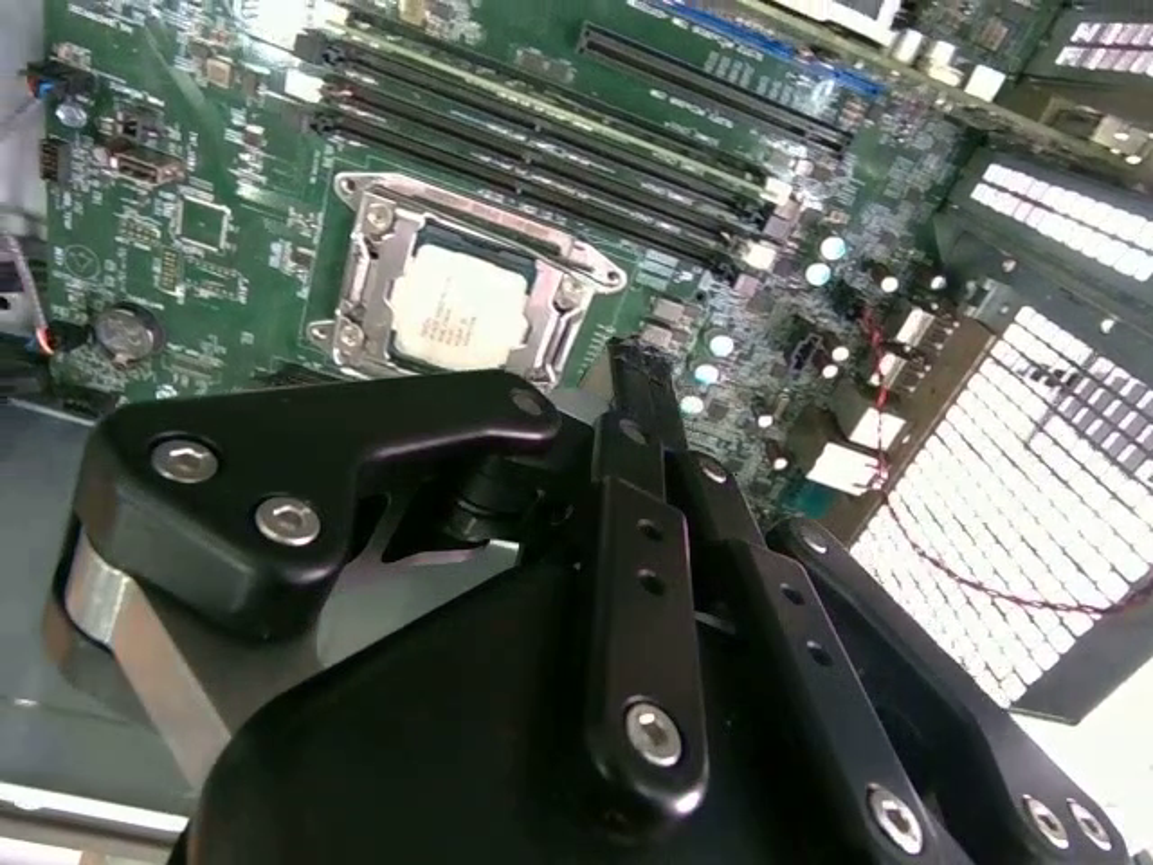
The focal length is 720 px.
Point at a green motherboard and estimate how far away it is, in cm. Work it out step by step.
Location: (723, 190)
Endpoints: (49, 136), (935, 291)
Size in the image = sqrt((935 - 49)**2 + (291 - 136)**2) = 899 px
True size ~ 30.2 cm
Distance from the camera = focal length * true size / size in the image = 720 * 30.2 / 899 = 24.2 cm
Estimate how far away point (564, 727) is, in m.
0.07
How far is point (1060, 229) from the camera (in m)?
0.19
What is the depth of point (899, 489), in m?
0.25
